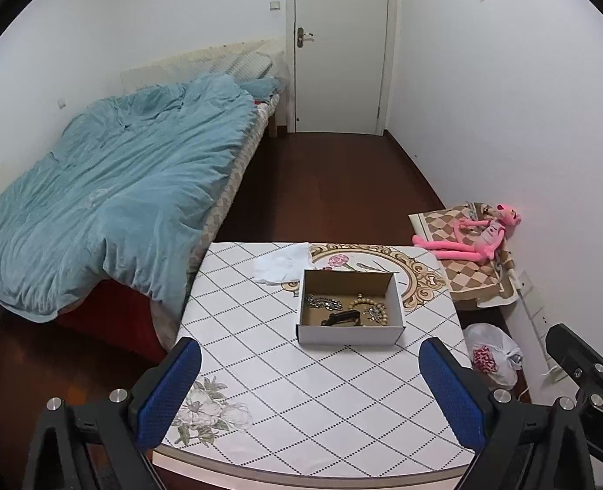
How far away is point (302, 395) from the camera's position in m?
0.385

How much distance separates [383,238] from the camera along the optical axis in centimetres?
133.7

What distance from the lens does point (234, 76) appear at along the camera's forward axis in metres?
1.854

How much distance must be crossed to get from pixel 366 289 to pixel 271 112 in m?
1.575

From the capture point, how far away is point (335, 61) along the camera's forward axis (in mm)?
1921

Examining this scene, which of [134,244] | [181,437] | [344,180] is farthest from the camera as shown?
[344,180]

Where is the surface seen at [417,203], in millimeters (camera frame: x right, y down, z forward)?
(735, -274, 1580)

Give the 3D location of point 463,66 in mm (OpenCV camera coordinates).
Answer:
(824, -951, 964)

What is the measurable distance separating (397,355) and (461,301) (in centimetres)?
58.1

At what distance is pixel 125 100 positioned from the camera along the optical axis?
4.908 feet

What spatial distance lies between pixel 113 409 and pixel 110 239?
0.497 meters

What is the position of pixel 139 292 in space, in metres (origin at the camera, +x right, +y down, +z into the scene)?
(-0.359, 0.100, 0.504)

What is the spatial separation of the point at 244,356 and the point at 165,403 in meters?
0.392

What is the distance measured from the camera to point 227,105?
1233 millimetres

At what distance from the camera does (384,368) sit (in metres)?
0.415

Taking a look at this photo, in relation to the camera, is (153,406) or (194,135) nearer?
(153,406)

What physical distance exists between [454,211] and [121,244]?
1.224 m

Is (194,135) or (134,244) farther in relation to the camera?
(194,135)

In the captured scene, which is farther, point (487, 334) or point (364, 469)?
point (487, 334)

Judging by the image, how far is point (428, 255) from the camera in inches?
24.28

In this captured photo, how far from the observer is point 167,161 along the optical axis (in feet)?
2.414

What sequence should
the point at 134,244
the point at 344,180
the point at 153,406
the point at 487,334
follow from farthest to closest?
1. the point at 344,180
2. the point at 487,334
3. the point at 134,244
4. the point at 153,406

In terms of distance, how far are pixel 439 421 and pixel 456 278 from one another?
2.093 feet
